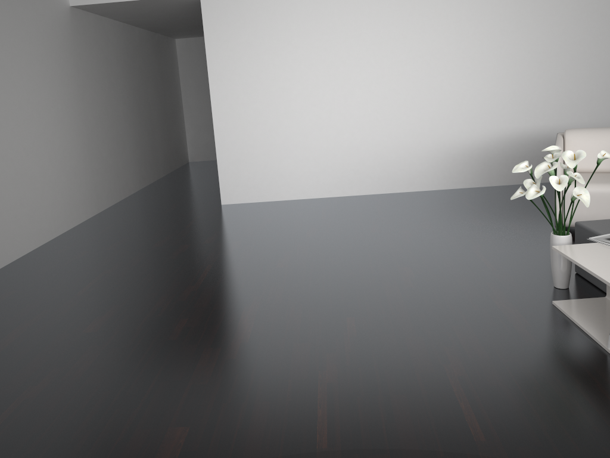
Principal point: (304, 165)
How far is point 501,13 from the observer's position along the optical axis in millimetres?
5433

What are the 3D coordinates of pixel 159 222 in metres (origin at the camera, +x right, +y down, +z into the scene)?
(-1.45, 0.57, 5.23)

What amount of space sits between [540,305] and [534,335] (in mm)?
356

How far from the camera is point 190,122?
32.0 ft

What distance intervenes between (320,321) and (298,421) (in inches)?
32.5

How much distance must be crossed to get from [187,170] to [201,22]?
248 centimetres

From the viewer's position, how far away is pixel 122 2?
562 cm

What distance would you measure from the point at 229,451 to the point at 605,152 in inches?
89.2

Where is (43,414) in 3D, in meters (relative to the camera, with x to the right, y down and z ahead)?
(-1.06, 1.00, 2.12)

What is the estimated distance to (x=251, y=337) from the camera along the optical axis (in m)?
2.64

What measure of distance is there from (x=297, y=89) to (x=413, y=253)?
2541 millimetres

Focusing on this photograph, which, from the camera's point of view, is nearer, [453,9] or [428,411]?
[428,411]

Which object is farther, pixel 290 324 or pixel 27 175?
pixel 27 175

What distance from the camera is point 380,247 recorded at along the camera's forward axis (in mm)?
3913

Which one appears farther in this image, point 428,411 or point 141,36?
point 141,36

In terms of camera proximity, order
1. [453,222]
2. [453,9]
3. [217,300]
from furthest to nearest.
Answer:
[453,9] → [453,222] → [217,300]

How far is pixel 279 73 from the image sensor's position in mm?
5609

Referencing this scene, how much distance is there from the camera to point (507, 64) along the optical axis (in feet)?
18.1

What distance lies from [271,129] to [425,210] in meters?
1.88

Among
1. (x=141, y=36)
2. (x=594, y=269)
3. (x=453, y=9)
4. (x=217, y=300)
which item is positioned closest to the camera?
(x=594, y=269)

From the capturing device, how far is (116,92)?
6.67 metres

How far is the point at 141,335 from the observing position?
276cm

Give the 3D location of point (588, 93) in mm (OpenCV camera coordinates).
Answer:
(2988, -764, 5521)
